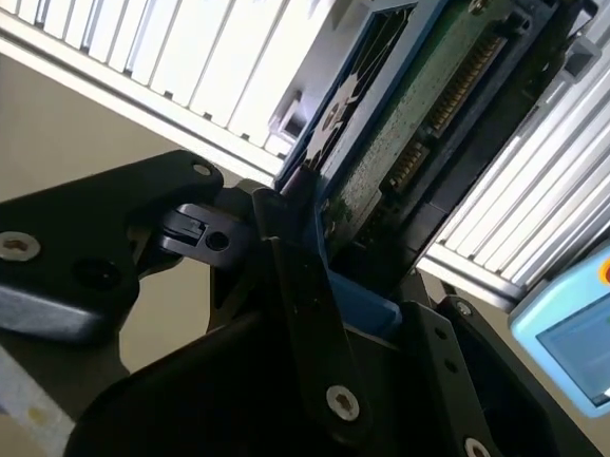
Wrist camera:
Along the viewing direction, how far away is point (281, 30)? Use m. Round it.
0.37m

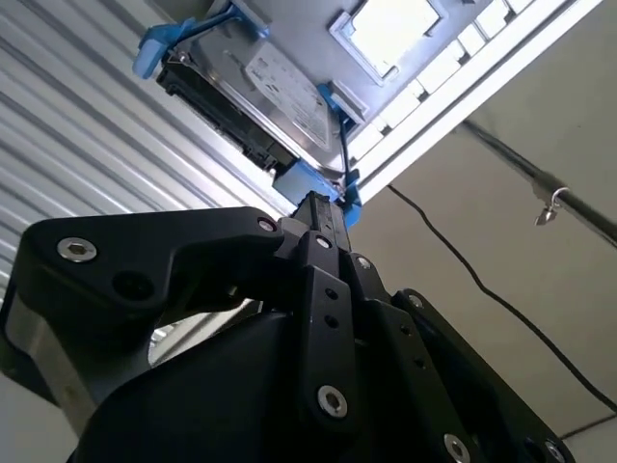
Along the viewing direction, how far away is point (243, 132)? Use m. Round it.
0.17m

